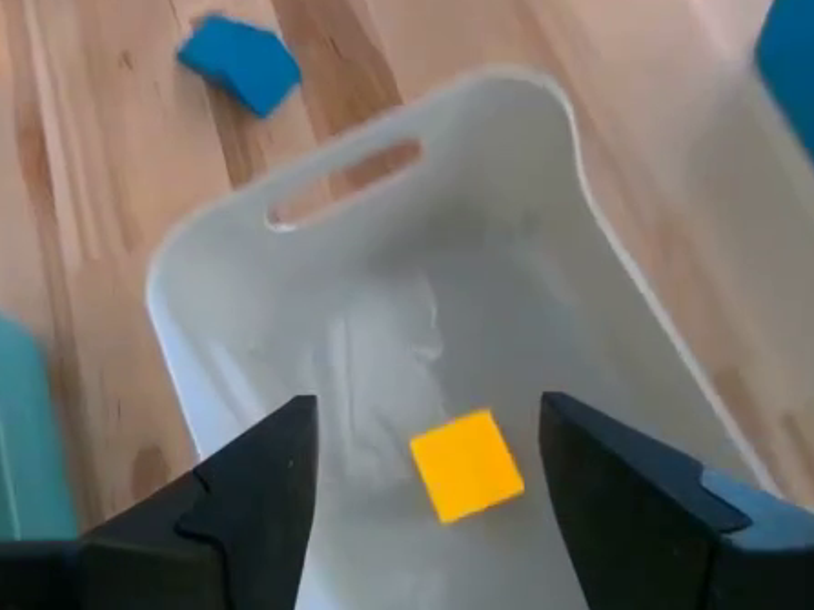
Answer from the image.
* **remaining stroke from the jaw tips to the yellow cube:** 3.0 in
* **sideways and up-down fingertip shift to the yellow cube:** Right by 0.8 in, then down by 2.5 in
